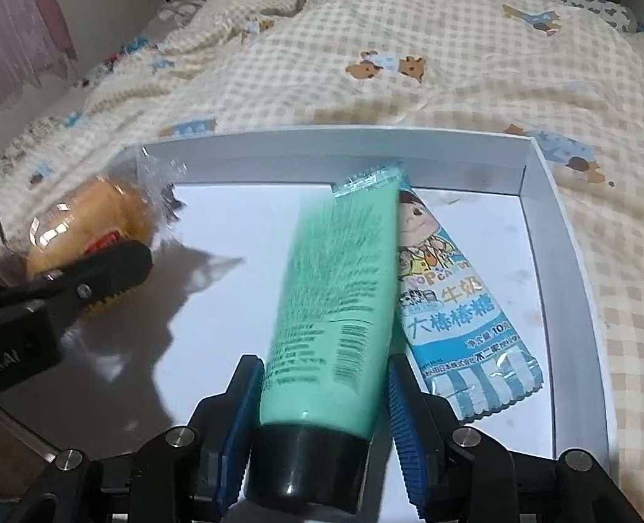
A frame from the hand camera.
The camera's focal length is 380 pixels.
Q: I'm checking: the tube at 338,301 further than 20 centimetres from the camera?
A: nope
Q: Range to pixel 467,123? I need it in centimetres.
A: ~23.7 centimetres
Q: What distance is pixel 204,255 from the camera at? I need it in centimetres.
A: ~19.4 centimetres
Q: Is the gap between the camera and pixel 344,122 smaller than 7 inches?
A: nope
